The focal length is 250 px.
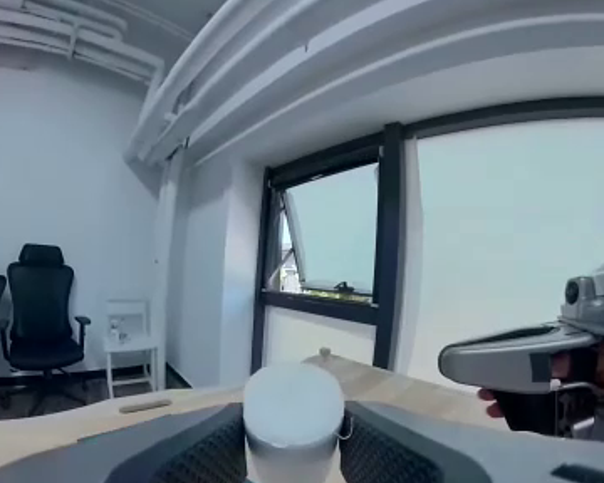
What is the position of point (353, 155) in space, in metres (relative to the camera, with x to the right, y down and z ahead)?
(0.277, -0.477, 1.371)

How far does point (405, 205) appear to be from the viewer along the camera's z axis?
1166 mm

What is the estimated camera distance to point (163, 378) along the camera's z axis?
1766mm

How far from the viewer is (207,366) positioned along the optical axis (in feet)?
5.208

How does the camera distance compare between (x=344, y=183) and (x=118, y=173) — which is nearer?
(x=344, y=183)

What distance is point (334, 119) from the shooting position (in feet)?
3.969

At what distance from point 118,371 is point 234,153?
7.213ft

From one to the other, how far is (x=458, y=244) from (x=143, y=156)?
256.4cm

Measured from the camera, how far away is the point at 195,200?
205.3cm

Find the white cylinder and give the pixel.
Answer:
(294,426)

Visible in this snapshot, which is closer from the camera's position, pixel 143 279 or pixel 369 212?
pixel 369 212

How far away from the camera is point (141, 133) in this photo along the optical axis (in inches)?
66.26

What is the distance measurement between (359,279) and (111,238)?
210.7 centimetres

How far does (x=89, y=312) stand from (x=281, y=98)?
223.3cm

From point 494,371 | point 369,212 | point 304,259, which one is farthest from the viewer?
point 304,259

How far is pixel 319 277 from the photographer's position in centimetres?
181.4

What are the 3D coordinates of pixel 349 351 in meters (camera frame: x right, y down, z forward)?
(0.254, 0.571, 1.230)

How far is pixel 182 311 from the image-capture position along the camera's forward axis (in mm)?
2007
